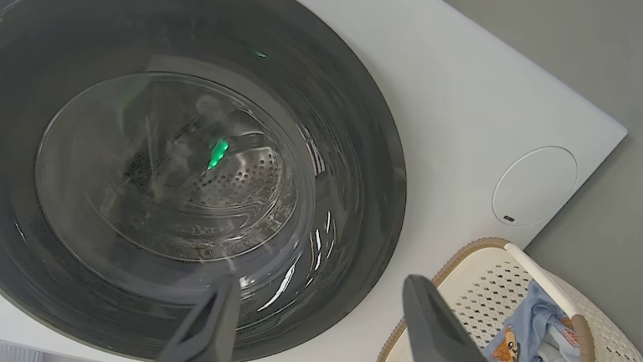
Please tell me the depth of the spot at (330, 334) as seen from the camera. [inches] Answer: 22.4
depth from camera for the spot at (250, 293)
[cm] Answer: 49.5
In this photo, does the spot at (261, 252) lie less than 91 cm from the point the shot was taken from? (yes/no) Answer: yes
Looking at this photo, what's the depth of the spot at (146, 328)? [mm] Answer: 490
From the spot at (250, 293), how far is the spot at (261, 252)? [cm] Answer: 5.4
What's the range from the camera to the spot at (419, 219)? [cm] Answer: 49.6
